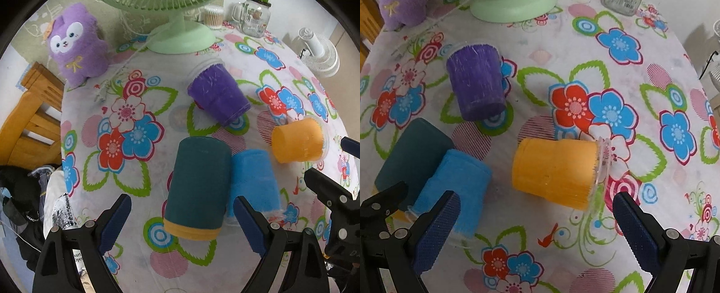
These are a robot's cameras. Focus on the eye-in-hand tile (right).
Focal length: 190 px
> Which one is closer up, the orange cup located at x=556, y=172 or the green desk fan located at x=513, y=1? Format: JSON
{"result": "orange cup"}
> Depth-wise, which is further back, pixel x=461, y=176 or pixel x=503, y=38? Format: JSON
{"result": "pixel x=503, y=38"}
> Can you tell if pixel x=569, y=97 is more than 200 millimeters away from the camera? Format: JSON
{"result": true}
> Camera-to-pixel x=427, y=106 range (mm)? Format: JSON
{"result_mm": 240}
